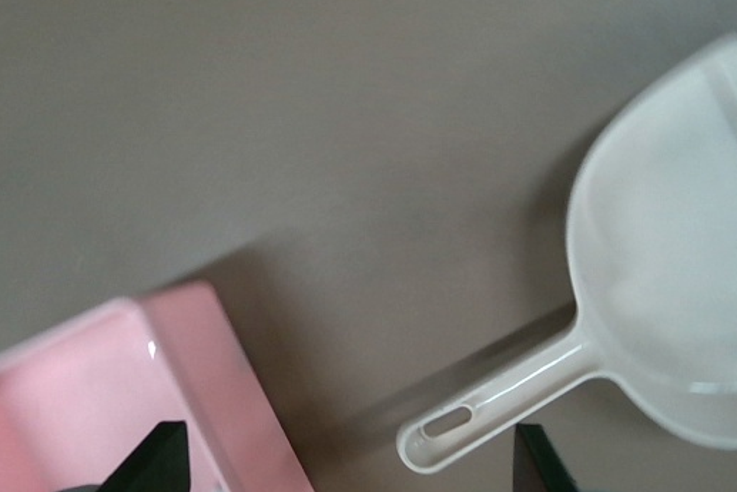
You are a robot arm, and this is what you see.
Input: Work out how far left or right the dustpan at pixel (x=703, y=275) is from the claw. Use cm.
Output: right 22
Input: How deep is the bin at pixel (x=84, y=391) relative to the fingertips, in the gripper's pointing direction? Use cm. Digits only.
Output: 27
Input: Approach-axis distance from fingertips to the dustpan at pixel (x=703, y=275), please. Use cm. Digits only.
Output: 20
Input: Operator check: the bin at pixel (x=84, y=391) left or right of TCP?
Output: left
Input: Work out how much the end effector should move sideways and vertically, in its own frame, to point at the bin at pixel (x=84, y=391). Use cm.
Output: left 23, down 8
